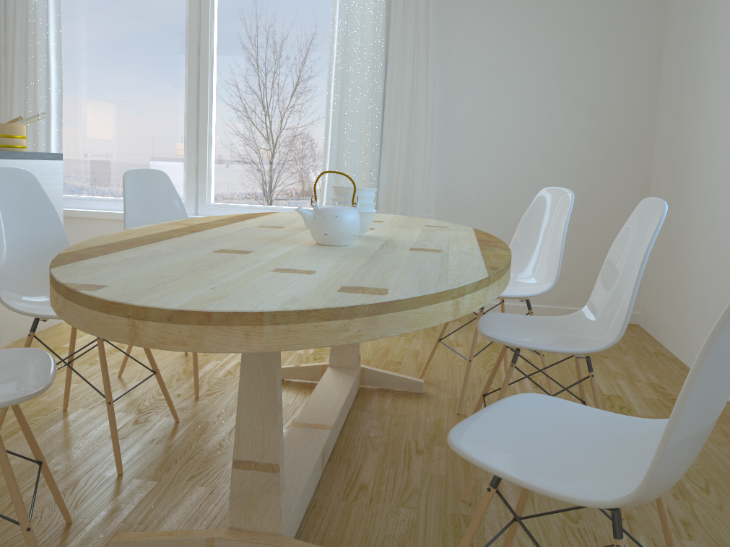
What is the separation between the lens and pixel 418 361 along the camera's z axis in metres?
3.20

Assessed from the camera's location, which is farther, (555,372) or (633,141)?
(633,141)

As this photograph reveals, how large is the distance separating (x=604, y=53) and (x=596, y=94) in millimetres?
259

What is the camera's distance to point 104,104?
4.57m

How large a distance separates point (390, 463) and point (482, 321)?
548 mm

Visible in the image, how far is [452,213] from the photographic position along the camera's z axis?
14.0ft

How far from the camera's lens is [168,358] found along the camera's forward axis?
3.08 metres

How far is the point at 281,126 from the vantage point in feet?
14.5

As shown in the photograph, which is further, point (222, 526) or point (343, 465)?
point (343, 465)

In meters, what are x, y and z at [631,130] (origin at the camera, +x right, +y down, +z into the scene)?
(1.70, -0.91, 4.02)

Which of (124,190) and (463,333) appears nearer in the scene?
(124,190)

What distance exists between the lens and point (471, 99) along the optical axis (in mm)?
4129

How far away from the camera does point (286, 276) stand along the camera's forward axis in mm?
1302

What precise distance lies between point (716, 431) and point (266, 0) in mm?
3674

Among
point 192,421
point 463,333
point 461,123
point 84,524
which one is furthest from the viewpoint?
point 461,123

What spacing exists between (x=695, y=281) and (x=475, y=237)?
1.68 metres

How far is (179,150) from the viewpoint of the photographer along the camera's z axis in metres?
4.55

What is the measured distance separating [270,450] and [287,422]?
3.01 feet

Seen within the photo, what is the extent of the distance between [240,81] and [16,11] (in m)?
1.63

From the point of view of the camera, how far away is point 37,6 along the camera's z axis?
4.34 m

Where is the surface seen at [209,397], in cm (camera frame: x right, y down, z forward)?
(-63, 50, 261)

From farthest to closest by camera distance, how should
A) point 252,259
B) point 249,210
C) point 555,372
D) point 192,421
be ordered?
point 249,210 → point 555,372 → point 192,421 → point 252,259

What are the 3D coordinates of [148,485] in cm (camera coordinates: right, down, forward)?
(-63, 62, 191)
